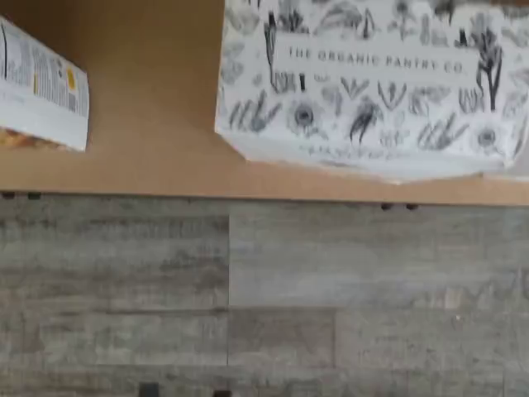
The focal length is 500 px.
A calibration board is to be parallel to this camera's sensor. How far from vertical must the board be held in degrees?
89
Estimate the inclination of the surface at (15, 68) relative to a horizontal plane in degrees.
90
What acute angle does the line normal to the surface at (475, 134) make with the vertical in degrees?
20
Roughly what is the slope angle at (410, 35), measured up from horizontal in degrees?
3
